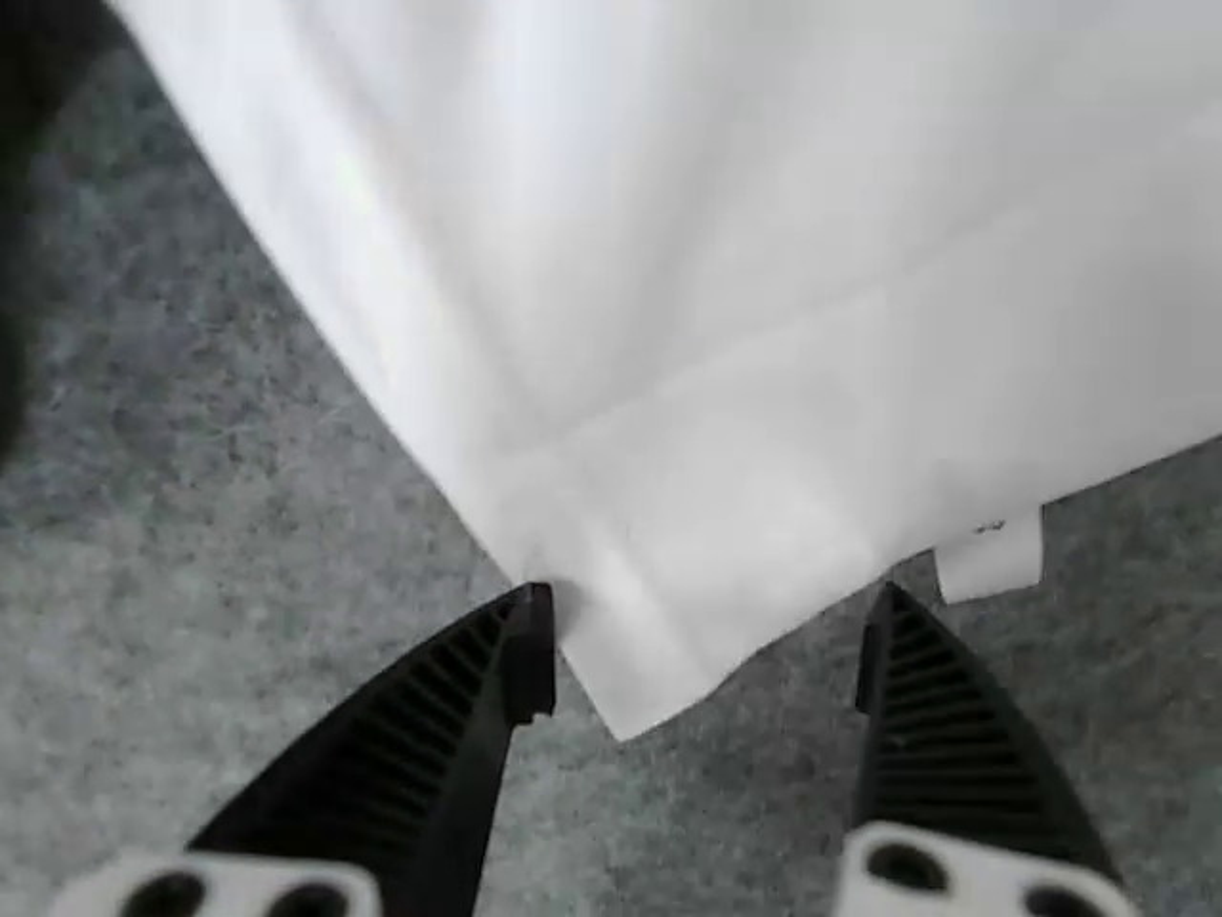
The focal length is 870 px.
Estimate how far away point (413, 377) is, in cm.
12.0
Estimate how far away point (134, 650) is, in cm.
14.1
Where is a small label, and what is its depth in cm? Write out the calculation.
Location: (991, 558)
Opposite edges: (937, 567), (1041, 544)
Apparent span = √((1041 - 937)² + (567 - 544)²) = 107 px
True span ≈ 1.5 cm
Distance = focal length · true span / apparent span = 870 · 1.5 / 107 = 12.2 cm
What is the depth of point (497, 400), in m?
0.121
